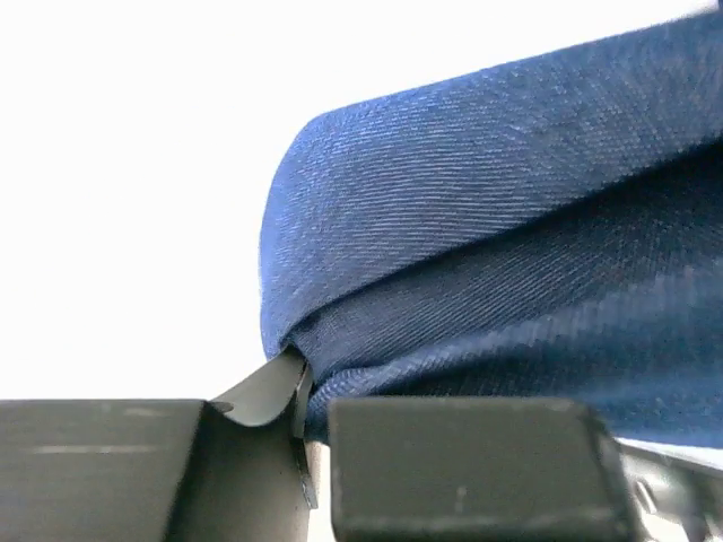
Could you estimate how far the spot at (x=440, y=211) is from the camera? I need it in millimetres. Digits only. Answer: 89
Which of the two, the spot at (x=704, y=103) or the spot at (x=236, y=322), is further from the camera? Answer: spot at (x=236, y=322)
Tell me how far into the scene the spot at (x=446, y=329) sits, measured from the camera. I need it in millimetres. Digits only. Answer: 88
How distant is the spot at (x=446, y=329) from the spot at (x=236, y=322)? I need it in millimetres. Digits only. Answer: 268
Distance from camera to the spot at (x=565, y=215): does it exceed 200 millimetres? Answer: No.
